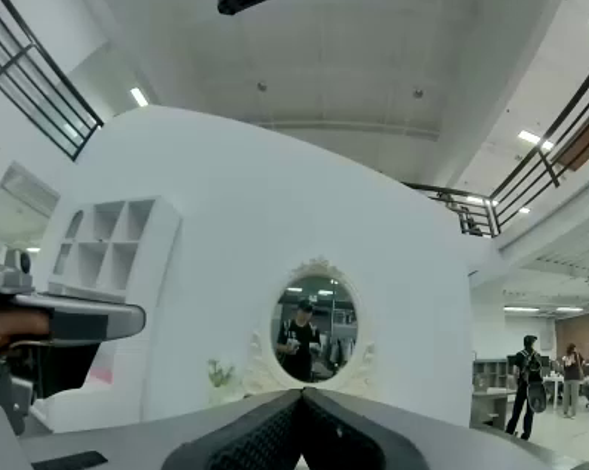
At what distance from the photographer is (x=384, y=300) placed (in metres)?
1.070

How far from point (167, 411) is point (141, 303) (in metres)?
0.628

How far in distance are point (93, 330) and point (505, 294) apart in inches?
215.32

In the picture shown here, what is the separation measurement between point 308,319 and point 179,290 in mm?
784

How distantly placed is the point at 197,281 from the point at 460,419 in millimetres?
1654

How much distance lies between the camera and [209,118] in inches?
79.94

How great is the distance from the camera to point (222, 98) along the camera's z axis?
4758 mm

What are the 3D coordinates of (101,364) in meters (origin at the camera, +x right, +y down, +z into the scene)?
(-1.073, 0.648, 0.860)

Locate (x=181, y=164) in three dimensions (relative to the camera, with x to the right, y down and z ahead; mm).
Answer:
(-917, -600, 1742)

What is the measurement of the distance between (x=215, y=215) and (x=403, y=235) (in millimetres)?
1180

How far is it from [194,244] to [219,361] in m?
0.750

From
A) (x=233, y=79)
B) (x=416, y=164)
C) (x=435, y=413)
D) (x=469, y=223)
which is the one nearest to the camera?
(x=435, y=413)

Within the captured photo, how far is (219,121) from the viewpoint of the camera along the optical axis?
77.92 inches

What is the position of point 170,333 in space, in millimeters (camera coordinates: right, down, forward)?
(-717, 537, 1097)

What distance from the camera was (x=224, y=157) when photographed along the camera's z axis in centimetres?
171.2

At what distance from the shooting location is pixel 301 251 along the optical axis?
125.0 centimetres

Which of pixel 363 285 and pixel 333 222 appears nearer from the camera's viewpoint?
pixel 363 285

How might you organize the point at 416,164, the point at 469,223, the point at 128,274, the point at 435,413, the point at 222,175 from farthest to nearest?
the point at 416,164, the point at 469,223, the point at 222,175, the point at 128,274, the point at 435,413

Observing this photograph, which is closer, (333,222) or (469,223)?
(333,222)

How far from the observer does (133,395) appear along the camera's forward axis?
0.896m

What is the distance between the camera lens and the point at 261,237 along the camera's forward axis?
132.4 centimetres

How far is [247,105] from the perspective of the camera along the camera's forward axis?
4905 millimetres
